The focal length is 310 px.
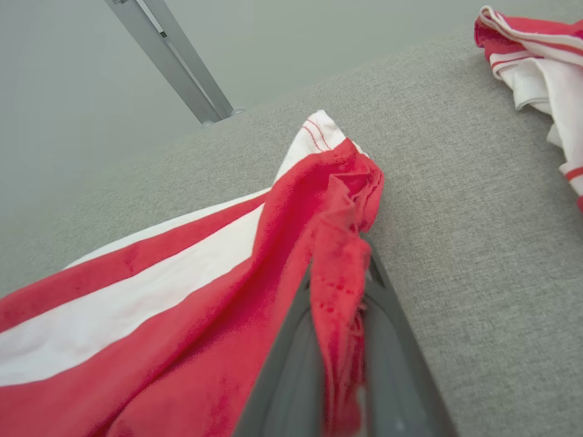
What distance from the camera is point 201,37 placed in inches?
21.34

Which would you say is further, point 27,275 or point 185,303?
point 27,275

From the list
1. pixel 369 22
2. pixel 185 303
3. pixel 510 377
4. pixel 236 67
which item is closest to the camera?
pixel 510 377

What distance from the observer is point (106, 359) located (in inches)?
6.16

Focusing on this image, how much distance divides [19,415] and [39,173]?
77.0cm

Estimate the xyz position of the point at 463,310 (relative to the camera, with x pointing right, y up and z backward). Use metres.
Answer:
(0.070, -0.038, -0.119)

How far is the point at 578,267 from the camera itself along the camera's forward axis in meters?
0.109

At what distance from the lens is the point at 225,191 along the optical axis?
0.765 ft

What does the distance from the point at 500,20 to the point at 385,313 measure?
213mm

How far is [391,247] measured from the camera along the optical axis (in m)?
0.149

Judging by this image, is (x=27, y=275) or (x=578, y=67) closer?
(x=578, y=67)

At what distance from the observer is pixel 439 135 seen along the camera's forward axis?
0.182m

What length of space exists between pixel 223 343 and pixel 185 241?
72mm

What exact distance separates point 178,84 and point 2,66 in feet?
0.976

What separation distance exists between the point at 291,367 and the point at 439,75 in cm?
24.3

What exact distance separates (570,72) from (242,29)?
51.5 centimetres

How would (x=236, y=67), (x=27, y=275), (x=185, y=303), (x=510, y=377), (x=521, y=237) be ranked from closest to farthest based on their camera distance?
(x=510, y=377) < (x=521, y=237) < (x=185, y=303) < (x=27, y=275) < (x=236, y=67)

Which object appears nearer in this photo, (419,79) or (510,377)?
(510,377)

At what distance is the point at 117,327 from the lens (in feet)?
0.545

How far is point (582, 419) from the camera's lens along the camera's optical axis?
0.085 metres

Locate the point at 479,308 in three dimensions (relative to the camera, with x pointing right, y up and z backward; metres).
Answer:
(0.076, -0.037, -0.116)

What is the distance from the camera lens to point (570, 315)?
3.99 inches

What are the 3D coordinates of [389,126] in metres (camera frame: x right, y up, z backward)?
(0.067, 0.063, -0.207)
